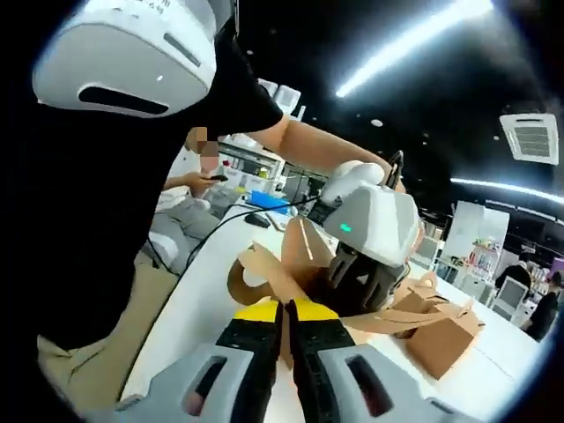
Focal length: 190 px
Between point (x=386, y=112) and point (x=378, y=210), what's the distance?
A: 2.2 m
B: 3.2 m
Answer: B: 3.2 m
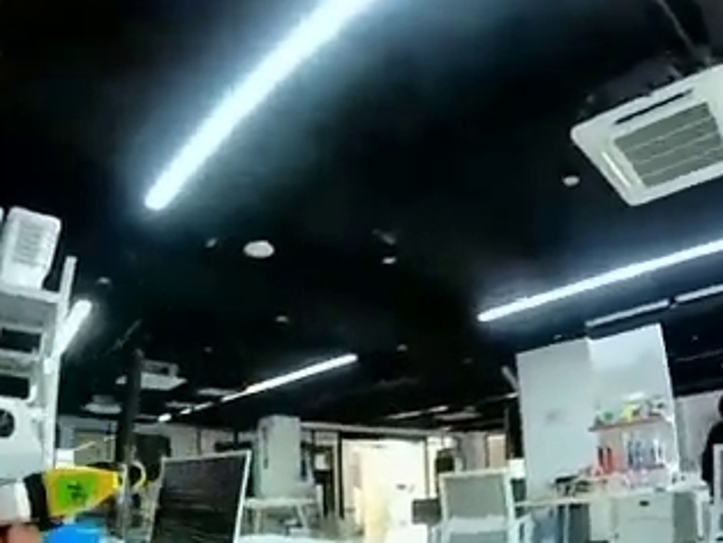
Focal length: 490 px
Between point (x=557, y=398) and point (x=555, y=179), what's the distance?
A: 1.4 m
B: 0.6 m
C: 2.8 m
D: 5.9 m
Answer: C: 2.8 m
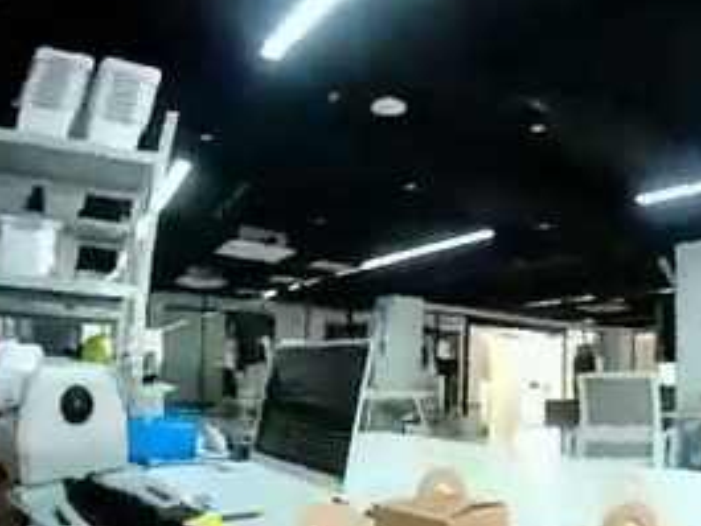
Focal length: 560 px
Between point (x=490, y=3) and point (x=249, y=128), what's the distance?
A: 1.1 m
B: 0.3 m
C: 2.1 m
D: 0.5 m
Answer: C: 2.1 m
